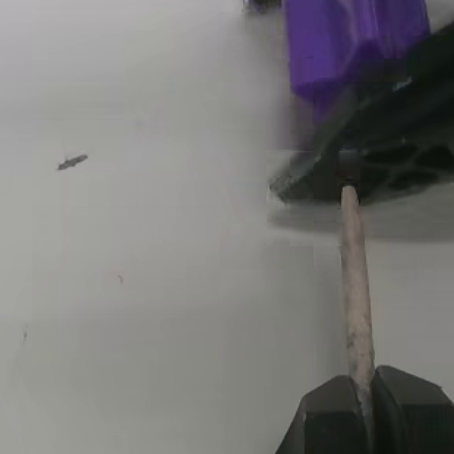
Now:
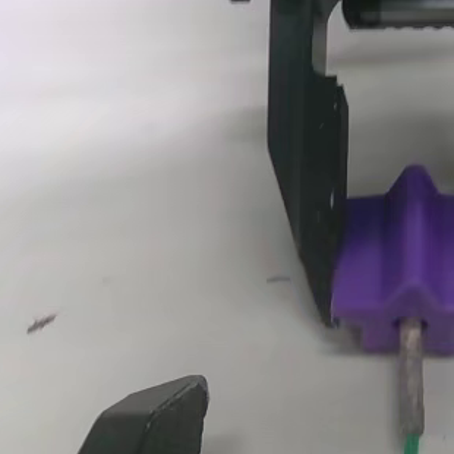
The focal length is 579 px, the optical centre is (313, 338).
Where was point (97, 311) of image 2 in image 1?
[133, 153]
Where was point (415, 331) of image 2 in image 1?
moved
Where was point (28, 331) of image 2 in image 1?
[59, 168]
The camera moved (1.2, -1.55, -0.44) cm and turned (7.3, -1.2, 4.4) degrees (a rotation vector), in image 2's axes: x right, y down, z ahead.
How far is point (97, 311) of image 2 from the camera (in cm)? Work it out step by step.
Match in image 1: (133, 153)
Lens distortion: small
Without the rotation = (133, 153) rotated by (-7.3, 1.2, -4.4) degrees = (141, 246)
Shift in y = 246 − 311 = -65 px
Pixels from centre = 246 − 338 = -92 px
Depth = (focal length × move down − pixels from centre × move ahead) ÷ shift = (579 × (-1.55) − (-92) × (-0.44)) ÷ (-65) = (-897.45 − 40.48) ÷ (-65) = -937.93 ÷ (-65) = 14.4 cm
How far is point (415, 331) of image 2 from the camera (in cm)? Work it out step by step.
Match in image 1: it moved, so can't triangulate
Depth by eye ≈ 11.6 cm
